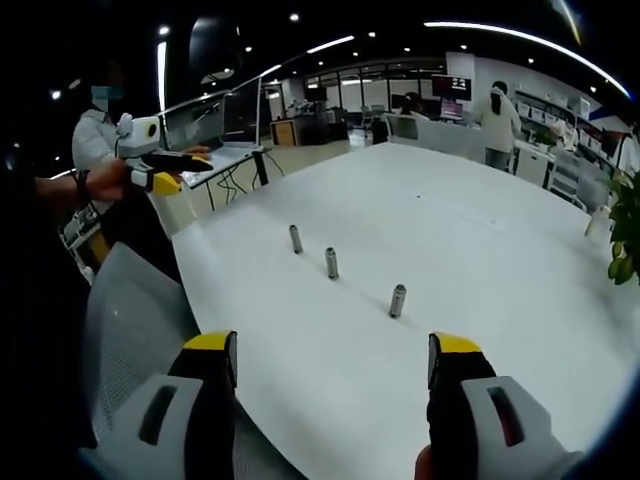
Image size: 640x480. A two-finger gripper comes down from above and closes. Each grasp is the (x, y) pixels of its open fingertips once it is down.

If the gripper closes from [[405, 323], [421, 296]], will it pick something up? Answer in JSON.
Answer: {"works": false, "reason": "slips"}

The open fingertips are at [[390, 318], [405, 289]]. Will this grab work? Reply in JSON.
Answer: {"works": true}

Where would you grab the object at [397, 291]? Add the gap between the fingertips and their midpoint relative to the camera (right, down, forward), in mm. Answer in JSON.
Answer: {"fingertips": [[377, 304], [417, 301]], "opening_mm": 54, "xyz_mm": [89, 75, 254]}

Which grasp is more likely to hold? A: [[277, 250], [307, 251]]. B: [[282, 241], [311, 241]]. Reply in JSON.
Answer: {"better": "B", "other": "misses"}

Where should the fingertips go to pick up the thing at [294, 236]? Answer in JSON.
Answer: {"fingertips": [[285, 242], [307, 239]]}

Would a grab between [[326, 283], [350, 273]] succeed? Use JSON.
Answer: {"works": false, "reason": "misses"}

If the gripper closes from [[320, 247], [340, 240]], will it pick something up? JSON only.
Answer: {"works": false, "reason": "misses"}

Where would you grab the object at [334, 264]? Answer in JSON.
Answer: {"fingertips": [[314, 271], [348, 260]]}

